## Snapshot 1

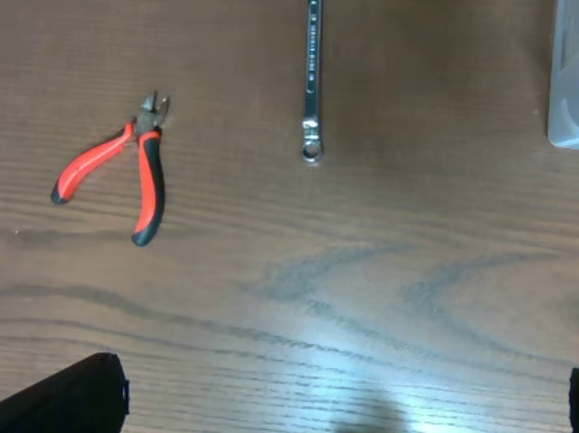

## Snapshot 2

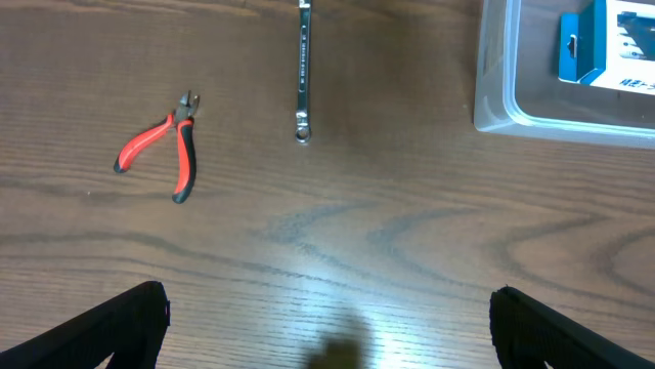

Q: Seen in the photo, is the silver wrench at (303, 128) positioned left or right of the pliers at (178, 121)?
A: Right
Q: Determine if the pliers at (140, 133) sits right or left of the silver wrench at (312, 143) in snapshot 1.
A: Left
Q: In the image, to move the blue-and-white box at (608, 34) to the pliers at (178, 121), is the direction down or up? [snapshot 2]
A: Down
